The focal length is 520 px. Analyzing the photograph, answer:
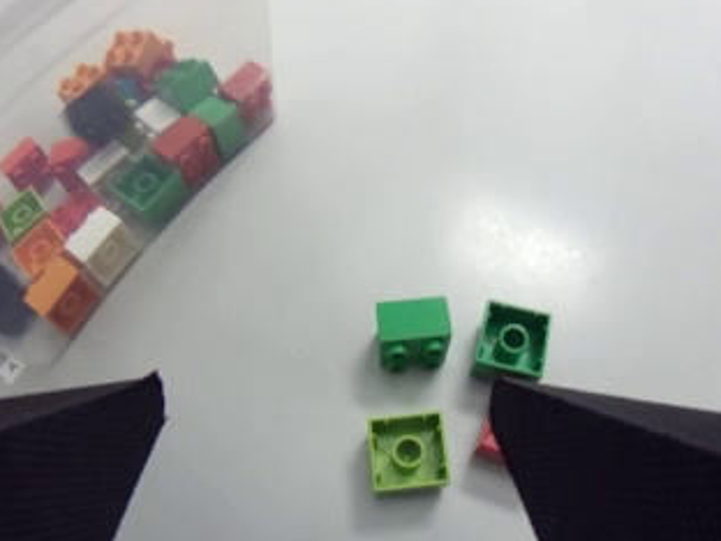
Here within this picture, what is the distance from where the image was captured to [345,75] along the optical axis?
35.5 centimetres

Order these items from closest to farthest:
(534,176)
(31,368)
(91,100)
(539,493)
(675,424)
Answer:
1. (675,424)
2. (539,493)
3. (91,100)
4. (31,368)
5. (534,176)

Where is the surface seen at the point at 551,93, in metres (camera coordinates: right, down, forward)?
(0.135, -0.122, 0.335)

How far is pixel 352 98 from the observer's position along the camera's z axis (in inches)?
13.46

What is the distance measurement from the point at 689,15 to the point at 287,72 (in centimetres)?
39.3

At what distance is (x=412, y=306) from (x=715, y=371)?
172 mm

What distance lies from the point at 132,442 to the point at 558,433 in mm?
76

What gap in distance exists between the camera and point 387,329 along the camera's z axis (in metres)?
0.223

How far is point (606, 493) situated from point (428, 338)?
15.6 cm

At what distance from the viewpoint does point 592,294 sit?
259 mm

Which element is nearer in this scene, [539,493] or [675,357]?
[539,493]

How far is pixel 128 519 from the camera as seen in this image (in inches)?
8.37

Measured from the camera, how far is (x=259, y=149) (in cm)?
32.3

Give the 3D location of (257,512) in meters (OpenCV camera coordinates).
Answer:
(-0.045, 0.109, 0.215)

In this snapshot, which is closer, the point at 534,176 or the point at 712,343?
the point at 712,343

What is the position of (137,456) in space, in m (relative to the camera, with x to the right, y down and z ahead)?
(-0.042, 0.036, 0.090)

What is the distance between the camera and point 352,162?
0.312 metres

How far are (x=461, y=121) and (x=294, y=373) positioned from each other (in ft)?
0.628

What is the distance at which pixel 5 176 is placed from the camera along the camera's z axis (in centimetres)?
17.3

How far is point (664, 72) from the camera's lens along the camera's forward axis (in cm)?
34.7

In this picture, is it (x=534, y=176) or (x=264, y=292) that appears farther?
(x=534, y=176)

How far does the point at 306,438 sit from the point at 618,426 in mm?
186

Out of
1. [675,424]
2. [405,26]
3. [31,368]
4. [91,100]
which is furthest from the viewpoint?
[405,26]
